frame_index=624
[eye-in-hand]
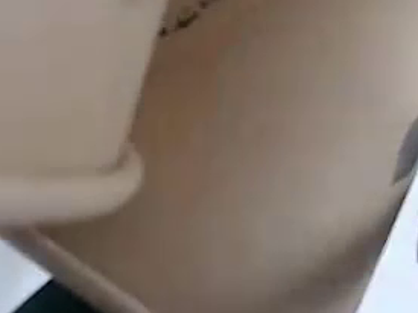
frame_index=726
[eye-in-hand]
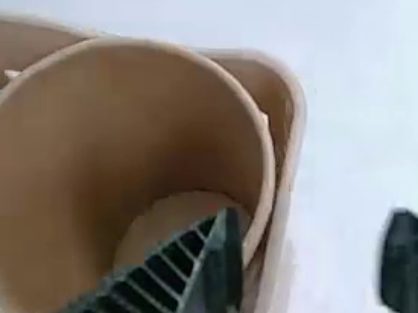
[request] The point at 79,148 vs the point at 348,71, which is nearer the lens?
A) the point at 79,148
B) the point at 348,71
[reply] A
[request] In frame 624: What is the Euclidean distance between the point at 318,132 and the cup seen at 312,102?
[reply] 0.2 inches.
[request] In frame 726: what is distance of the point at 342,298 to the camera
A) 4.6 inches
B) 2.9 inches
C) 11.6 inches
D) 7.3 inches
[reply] C
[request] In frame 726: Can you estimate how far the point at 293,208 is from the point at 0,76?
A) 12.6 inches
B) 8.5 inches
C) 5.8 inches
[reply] C
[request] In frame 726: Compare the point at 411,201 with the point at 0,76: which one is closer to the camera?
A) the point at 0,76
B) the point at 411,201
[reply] A
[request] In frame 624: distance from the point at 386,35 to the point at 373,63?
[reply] 0.2 inches.
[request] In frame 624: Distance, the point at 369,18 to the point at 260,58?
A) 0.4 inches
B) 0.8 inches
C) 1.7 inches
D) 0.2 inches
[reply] B
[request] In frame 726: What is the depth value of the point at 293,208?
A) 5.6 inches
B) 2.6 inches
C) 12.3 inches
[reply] C
